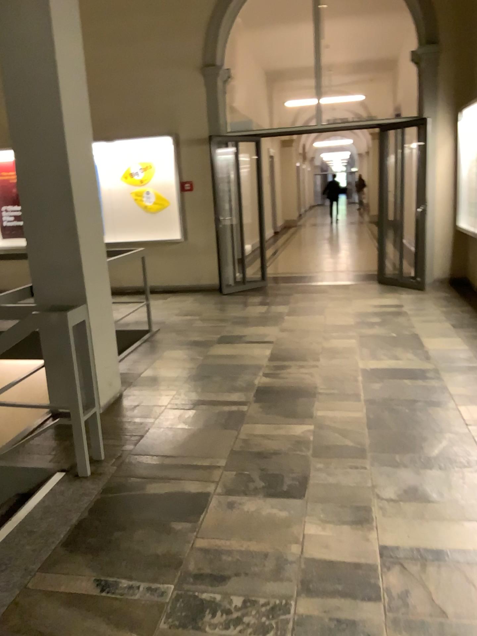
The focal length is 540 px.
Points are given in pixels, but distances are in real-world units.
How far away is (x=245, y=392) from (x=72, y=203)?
174 centimetres

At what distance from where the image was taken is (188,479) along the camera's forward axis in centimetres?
275

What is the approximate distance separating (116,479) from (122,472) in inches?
2.9

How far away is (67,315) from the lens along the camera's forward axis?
8.93ft

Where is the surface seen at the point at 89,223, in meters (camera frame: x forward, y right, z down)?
(3.64, -1.02, -0.63)

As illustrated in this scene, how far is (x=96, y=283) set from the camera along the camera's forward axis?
12.3 ft

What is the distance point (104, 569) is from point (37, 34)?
9.42 feet

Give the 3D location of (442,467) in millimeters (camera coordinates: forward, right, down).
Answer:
(2727, 1029, 766)

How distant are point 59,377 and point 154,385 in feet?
4.70

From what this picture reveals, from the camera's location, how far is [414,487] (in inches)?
101

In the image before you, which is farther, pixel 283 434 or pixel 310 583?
pixel 283 434

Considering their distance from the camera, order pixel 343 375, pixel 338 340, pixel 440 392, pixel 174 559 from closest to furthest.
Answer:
pixel 174 559, pixel 440 392, pixel 343 375, pixel 338 340

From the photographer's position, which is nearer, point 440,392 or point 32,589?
point 32,589

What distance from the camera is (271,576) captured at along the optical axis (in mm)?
2033

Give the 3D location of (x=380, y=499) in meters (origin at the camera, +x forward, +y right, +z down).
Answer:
(2.47, 0.65, 0.84)

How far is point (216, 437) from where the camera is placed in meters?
3.20

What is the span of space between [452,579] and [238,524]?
875 mm

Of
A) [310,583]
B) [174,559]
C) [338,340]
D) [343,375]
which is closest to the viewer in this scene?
[310,583]

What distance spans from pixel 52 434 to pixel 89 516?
0.93 m

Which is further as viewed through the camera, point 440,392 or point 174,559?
point 440,392

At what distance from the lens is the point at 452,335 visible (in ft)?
16.0

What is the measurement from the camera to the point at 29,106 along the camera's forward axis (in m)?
3.24

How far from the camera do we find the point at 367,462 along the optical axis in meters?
2.81
